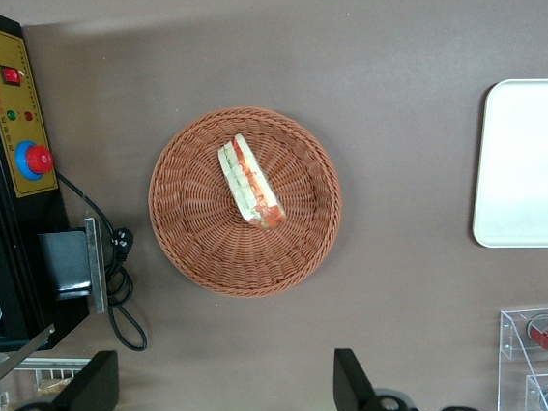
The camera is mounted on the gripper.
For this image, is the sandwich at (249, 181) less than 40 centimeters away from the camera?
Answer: nope
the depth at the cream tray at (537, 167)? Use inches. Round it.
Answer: ~23 inches
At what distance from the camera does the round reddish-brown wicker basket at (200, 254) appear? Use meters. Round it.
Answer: ~0.61 meters
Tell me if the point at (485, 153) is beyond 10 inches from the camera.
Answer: yep
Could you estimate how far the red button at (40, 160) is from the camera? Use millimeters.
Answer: ~554 millimeters
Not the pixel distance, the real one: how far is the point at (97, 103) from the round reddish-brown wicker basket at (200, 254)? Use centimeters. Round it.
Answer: ~29 centimeters
